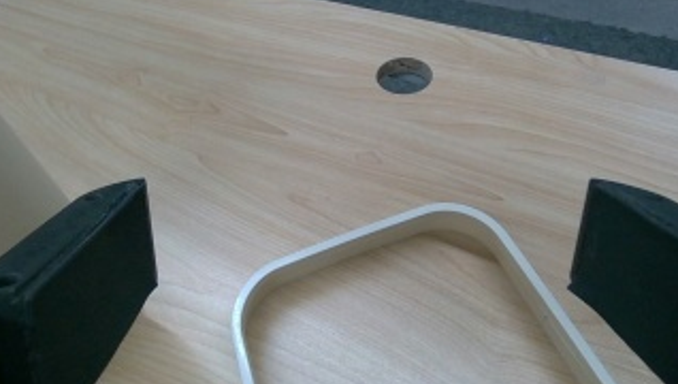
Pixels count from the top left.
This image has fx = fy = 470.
If I'm looking through this camera, how far away is the spot at [453, 13]? Reply in plain English.
By my estimate, the spot at [453, 13] is 56.5 in from the camera.
How do the spot at [604, 212] and the spot at [276, 297] compare, which is closer to the camera? Reply in plain English.
Of the spot at [604, 212] and the spot at [276, 297], the lower depth value goes to the spot at [604, 212].
Report the depth value at the spot at [416, 90]. Reply in plain English.
By my estimate, the spot at [416, 90] is 15.8 in from the camera.
